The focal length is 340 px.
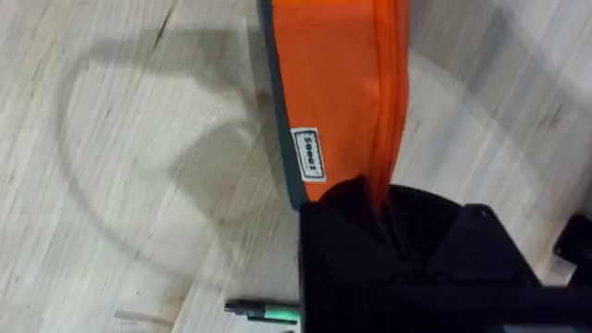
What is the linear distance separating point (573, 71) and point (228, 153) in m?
0.329

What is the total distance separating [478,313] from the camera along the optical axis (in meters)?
0.097

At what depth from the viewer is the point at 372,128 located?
0.192m

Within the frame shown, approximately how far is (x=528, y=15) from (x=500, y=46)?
3.8 cm

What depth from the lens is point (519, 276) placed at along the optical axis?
0.115 meters

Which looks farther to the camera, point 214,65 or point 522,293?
point 214,65

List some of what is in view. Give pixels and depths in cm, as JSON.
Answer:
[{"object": "orange fabric", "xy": [338, 83], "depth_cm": 19.5}]

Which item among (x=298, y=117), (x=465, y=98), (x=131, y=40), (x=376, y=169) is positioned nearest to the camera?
(x=376, y=169)

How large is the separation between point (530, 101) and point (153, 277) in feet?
1.196

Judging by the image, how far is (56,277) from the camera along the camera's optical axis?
0.249 meters

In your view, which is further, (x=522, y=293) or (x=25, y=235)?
(x=25, y=235)

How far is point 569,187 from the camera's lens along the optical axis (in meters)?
0.336

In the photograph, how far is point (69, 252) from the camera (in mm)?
248

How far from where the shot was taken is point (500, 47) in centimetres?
29.9

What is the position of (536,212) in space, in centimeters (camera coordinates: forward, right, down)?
(33.1, 23.9, 4.1)

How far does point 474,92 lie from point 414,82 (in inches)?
2.35

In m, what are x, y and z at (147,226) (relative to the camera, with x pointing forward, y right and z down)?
(0.257, -0.111, 0.043)

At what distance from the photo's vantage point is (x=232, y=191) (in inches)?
10.51
